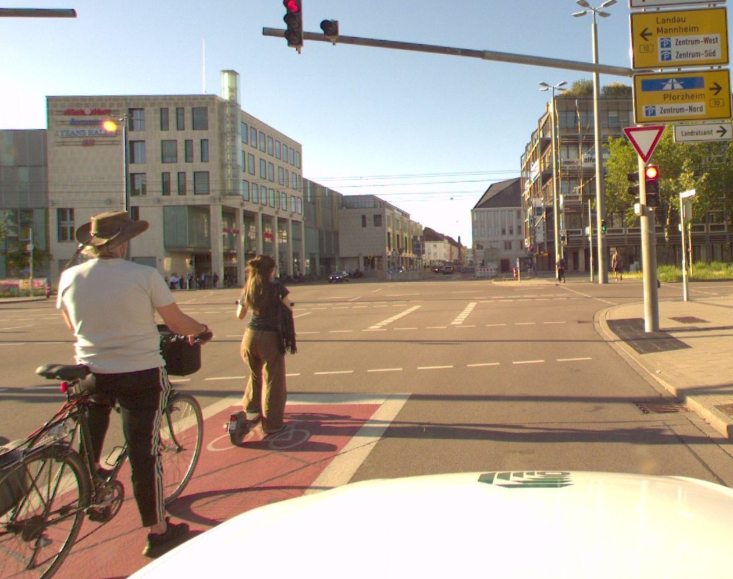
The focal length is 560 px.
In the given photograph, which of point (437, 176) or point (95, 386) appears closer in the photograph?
point (95, 386)

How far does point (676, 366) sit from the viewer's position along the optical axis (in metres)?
6.85

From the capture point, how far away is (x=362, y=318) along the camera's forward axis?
16.3 metres

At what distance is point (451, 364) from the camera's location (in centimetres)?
827

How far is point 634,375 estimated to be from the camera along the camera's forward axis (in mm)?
6768

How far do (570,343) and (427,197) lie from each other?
92.7ft

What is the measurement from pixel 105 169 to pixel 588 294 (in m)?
61.4

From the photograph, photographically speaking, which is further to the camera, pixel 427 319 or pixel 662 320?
pixel 427 319

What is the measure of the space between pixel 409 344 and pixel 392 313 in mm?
7113

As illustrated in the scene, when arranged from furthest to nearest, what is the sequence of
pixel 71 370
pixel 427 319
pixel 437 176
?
pixel 437 176
pixel 427 319
pixel 71 370

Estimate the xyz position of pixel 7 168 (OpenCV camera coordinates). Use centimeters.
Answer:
(-3643, -1296, 7184)

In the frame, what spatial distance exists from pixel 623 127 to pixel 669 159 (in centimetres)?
4788

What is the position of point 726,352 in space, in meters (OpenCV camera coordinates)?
(5.24, 0.97, 7.30)

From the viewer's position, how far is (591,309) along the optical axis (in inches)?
605

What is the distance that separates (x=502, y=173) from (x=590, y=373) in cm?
2805

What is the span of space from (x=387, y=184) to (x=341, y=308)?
18.7 metres

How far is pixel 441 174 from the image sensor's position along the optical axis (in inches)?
1334

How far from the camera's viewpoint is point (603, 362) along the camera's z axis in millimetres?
7639

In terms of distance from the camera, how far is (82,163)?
230ft

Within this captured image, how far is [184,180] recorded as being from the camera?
224 feet

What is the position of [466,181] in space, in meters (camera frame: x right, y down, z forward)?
(6.69, -6.99, 36.41)

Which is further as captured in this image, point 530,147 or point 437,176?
point 530,147

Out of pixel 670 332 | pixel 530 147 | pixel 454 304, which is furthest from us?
pixel 530 147
